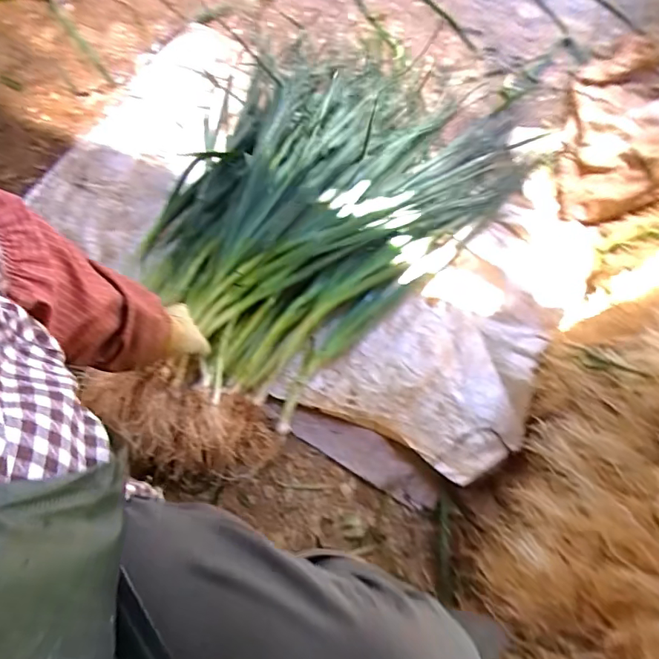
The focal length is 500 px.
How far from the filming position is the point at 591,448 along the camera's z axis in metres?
0.54

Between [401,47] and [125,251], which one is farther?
[401,47]

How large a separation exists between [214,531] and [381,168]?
664 mm

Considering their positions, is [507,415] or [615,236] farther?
[615,236]

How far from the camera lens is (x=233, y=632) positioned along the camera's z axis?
30.1 centimetres

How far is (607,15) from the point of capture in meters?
1.09

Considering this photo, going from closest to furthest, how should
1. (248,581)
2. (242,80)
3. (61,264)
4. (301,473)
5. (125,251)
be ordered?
(248,581) → (61,264) → (301,473) → (125,251) → (242,80)

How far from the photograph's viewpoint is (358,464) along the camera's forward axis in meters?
0.73

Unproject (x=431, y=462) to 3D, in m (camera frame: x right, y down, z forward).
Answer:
(0.145, 0.190, 0.705)

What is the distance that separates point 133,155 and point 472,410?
70.4cm

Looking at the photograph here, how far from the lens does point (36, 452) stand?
0.22m

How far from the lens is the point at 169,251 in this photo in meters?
0.78

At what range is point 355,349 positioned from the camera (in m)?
0.77

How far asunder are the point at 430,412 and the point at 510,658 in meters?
0.32

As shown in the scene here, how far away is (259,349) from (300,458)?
0.17 meters

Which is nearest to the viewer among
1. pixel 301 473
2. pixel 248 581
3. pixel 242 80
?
pixel 248 581

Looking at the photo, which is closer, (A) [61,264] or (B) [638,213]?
(A) [61,264]

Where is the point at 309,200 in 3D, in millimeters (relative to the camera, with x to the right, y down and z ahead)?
(-32, -213, 816)

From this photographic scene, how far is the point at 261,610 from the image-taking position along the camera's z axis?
29.6cm

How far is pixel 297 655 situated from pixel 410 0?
47.01 inches

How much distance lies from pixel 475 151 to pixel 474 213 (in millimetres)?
111

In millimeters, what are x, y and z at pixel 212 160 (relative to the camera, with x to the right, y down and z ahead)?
(-193, -279, 817)

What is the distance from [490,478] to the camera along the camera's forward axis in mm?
708
